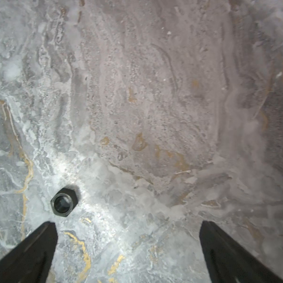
Q: In this image, is the single nut at (63,201) less than 2 inches from the tips of the fingers? Format: JSON
A: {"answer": false}
